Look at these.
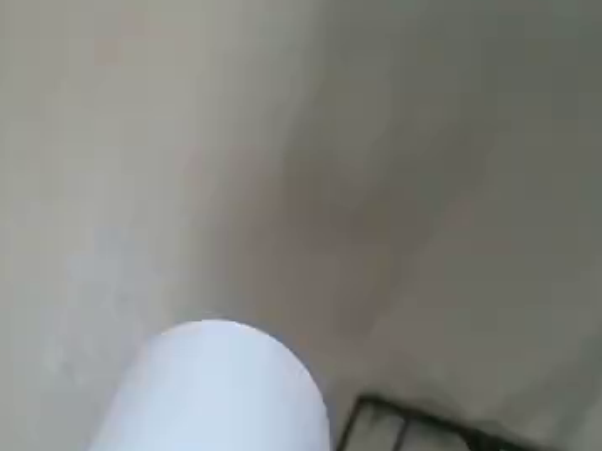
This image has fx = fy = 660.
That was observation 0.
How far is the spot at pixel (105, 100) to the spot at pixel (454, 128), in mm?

176 millimetres.

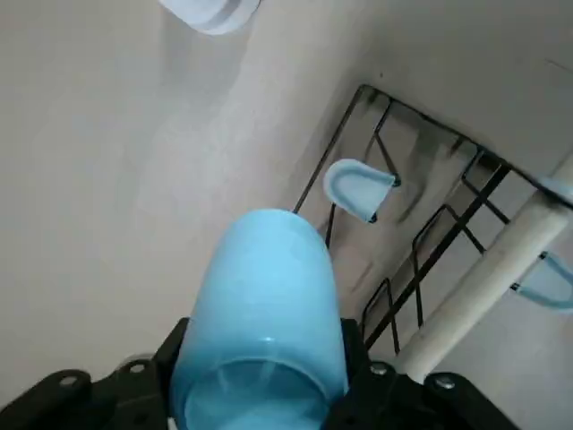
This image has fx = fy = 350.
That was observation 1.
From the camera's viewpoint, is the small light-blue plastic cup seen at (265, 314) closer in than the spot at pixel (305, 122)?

Yes.

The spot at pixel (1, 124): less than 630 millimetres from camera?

Yes.

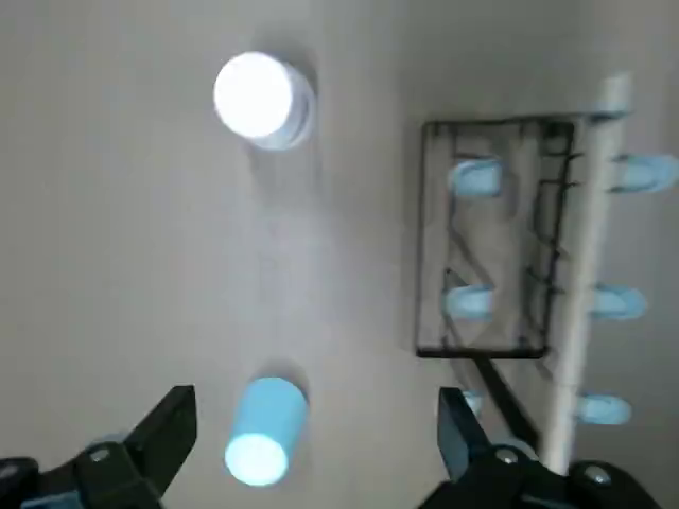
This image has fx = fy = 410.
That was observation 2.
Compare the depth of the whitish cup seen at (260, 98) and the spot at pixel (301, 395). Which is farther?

The spot at pixel (301, 395).

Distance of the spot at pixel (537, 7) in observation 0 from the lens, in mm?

334 millimetres.

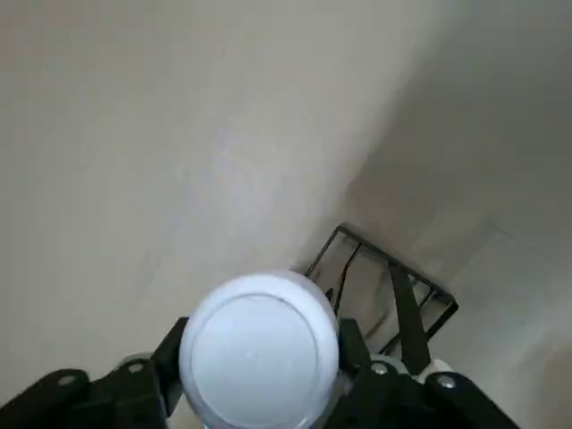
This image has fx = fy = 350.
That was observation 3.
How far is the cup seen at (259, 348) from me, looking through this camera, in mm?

121 millimetres.

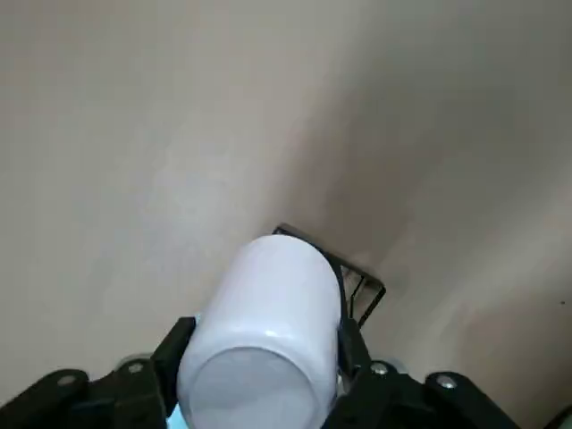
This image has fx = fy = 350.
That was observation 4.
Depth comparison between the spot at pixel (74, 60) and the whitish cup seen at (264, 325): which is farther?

The spot at pixel (74, 60).

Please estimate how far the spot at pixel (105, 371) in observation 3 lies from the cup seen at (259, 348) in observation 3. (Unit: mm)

395 millimetres.

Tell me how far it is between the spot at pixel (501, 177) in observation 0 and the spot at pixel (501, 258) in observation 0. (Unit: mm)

41 millimetres.

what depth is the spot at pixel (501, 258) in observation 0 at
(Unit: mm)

344 millimetres.

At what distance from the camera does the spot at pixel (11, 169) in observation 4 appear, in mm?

368 millimetres.

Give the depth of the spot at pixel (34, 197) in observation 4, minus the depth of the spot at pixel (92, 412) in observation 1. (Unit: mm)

278 millimetres.

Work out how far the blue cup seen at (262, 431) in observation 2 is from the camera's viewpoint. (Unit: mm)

367 millimetres.

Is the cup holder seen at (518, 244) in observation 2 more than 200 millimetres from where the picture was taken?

Yes.

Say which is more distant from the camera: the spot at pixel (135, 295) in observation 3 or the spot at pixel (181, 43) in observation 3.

The spot at pixel (135, 295) in observation 3.

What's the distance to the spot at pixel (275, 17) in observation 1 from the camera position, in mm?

257 millimetres.

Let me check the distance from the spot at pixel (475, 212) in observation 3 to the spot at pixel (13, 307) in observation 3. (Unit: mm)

534 millimetres.

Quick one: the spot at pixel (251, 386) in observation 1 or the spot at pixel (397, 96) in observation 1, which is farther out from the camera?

The spot at pixel (397, 96) in observation 1.

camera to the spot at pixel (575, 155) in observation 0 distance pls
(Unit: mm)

340 millimetres.

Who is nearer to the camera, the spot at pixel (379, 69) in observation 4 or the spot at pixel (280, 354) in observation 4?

The spot at pixel (280, 354) in observation 4.

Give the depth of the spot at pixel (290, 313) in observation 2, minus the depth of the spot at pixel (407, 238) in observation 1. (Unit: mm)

111 millimetres.

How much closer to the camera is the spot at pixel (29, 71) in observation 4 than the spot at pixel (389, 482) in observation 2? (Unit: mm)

121 millimetres.

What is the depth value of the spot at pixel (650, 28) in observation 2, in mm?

347 millimetres.

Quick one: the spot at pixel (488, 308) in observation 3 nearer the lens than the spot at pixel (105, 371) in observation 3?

Yes.

